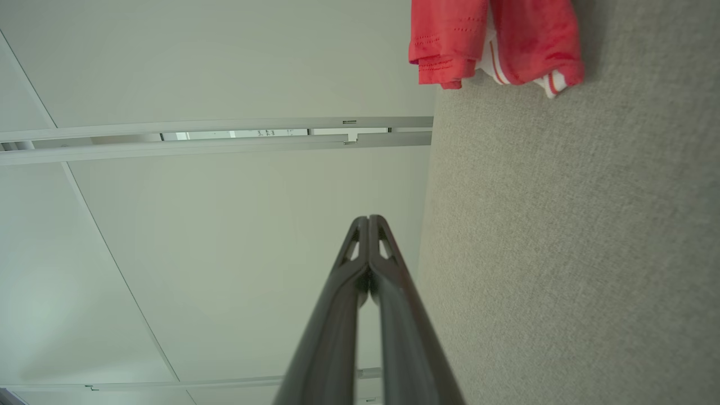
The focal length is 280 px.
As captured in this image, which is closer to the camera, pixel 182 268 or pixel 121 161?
pixel 121 161

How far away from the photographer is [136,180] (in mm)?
737

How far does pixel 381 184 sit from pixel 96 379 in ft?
4.75

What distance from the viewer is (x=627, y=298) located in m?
0.13

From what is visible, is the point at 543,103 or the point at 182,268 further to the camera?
the point at 182,268

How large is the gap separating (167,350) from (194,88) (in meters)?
0.99

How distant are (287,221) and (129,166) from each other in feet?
1.44

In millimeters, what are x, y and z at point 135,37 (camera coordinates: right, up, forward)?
(-504, 369, 602)

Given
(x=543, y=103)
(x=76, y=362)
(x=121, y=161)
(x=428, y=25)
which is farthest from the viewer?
(x=76, y=362)

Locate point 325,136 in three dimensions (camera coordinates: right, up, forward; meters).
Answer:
(-0.086, 0.170, 0.736)

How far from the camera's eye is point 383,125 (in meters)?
0.74

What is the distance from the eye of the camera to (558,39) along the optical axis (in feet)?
0.45

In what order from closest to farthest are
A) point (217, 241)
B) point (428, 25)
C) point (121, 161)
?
point (428, 25), point (121, 161), point (217, 241)

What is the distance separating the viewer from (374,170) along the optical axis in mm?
791

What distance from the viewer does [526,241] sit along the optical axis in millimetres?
195

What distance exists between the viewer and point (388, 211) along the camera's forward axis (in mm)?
844

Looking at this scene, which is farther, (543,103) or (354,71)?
(354,71)

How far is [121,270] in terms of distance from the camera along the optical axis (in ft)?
2.84

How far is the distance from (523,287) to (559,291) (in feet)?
0.11

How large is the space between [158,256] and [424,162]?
0.86m

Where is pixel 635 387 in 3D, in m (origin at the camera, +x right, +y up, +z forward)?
(0.133, -0.090, 0.123)

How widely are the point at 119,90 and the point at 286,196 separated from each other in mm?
473

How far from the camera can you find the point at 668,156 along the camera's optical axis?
4.24 inches
